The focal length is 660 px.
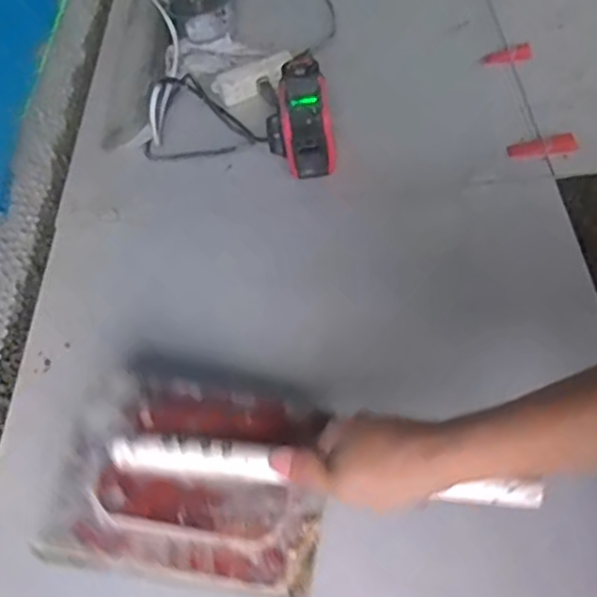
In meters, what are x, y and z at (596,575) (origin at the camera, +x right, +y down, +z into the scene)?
(0.251, 0.234, 0.539)

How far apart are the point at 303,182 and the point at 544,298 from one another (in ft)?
1.087

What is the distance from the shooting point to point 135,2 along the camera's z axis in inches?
46.57

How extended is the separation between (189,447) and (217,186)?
0.435 meters

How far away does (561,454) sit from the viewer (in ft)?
1.350

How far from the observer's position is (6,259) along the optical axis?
30.33 inches

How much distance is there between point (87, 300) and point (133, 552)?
0.378 metres

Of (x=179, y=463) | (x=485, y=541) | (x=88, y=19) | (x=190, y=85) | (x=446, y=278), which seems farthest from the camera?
(x=88, y=19)

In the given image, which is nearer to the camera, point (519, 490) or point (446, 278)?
point (519, 490)

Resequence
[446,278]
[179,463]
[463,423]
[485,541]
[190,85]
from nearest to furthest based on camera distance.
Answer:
1. [463,423]
2. [179,463]
3. [485,541]
4. [446,278]
5. [190,85]

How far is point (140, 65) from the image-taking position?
1.046 metres

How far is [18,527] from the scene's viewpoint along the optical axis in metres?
0.617

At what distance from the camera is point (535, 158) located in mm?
837

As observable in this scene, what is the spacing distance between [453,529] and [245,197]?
479 millimetres

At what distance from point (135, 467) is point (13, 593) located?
0.199m

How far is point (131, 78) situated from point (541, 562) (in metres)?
0.873

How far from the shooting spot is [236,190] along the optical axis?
855mm

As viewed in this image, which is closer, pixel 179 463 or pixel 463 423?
pixel 463 423

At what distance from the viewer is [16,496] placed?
63.5 cm

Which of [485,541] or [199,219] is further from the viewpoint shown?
[199,219]

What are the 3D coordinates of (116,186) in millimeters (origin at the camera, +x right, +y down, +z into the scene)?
(-247, -151, 903)

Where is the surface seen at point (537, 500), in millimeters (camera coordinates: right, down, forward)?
(170, 144, 459)

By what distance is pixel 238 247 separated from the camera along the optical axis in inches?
33.18
